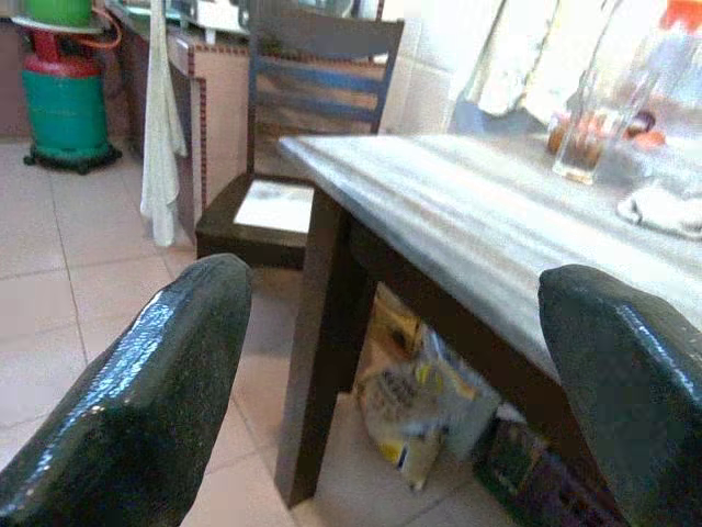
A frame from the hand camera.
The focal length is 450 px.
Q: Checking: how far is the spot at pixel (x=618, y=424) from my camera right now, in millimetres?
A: It's 73 mm away.
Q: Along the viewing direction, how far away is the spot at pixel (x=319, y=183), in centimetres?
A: It's 48.9 cm away.
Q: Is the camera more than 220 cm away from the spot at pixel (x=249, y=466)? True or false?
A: false
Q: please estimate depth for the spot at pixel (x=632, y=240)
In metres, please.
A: Close to 0.447 m.
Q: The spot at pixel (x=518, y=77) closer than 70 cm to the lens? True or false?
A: false
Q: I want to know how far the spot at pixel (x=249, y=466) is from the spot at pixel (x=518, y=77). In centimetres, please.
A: They're about 101.9 cm apart.
